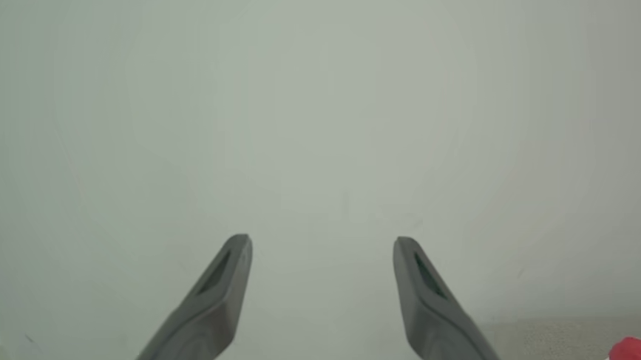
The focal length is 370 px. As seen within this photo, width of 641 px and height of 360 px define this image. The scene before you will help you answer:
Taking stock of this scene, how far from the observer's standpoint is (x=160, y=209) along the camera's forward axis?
2.151ft

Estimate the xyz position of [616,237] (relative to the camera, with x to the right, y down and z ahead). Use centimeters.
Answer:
(44.0, 8.4, 51.2)

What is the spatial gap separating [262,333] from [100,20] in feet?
1.98

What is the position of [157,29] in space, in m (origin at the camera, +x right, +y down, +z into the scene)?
(-0.250, -0.228, 0.580)

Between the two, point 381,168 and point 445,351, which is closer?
point 445,351

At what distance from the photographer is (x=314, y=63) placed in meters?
0.55

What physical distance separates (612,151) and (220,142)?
22.83 inches

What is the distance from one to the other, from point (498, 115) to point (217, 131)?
42.6 cm

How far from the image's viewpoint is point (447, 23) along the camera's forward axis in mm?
499

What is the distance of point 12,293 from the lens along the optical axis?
0.79m

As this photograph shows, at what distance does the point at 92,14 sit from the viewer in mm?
593

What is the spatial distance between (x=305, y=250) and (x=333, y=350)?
21.6 cm

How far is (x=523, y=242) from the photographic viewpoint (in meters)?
0.54

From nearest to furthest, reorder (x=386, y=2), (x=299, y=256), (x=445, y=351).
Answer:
(x=445, y=351) → (x=386, y=2) → (x=299, y=256)

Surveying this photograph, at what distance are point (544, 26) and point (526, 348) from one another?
1.316ft

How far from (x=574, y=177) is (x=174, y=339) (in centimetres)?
58.9

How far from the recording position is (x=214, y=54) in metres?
0.57

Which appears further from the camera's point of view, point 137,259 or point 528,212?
point 137,259

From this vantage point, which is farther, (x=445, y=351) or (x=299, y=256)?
(x=299, y=256)

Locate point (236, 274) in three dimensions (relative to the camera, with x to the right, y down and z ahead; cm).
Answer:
(-2.2, 2.4, 9.0)

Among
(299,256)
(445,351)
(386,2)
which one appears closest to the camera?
(445,351)

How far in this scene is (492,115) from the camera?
1.683 feet

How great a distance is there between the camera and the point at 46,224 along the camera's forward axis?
716 mm
